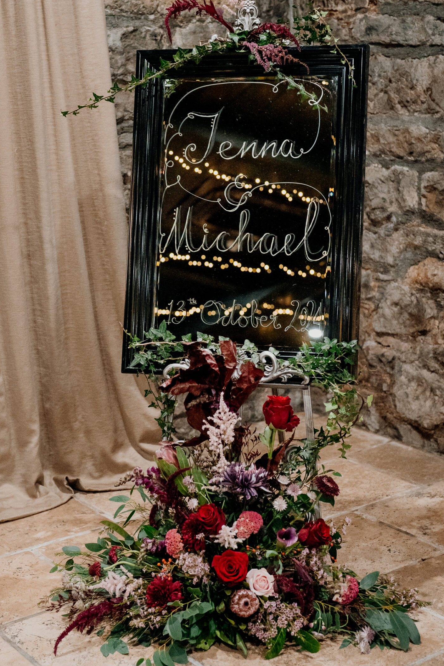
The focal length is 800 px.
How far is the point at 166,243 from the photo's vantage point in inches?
84.3

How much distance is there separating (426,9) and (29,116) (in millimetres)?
1443

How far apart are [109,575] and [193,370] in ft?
1.67

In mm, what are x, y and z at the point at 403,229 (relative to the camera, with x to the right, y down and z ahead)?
(686, -390, 3000)

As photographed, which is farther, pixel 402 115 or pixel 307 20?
pixel 402 115

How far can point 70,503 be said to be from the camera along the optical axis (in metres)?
2.65

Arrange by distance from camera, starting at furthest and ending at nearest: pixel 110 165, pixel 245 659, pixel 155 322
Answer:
pixel 110 165 → pixel 155 322 → pixel 245 659

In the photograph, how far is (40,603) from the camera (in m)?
2.03

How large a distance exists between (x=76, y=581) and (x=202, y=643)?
1.29 ft

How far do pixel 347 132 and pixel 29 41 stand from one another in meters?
1.11

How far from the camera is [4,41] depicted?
97.2 inches

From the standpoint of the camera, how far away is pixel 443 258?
2.89 meters

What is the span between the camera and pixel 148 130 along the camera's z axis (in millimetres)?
2146

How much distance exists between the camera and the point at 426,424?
301 centimetres

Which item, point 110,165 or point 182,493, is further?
point 110,165

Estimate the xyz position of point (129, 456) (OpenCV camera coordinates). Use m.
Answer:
(-0.33, 0.43, 2.82)

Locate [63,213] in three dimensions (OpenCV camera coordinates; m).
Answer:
(-0.53, -0.40, 2.65)

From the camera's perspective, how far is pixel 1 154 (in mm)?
2503

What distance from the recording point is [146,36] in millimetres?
2873

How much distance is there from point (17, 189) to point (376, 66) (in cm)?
141

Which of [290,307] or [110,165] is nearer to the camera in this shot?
[290,307]

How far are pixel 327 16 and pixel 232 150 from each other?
1.38 metres

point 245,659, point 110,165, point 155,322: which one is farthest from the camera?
point 110,165
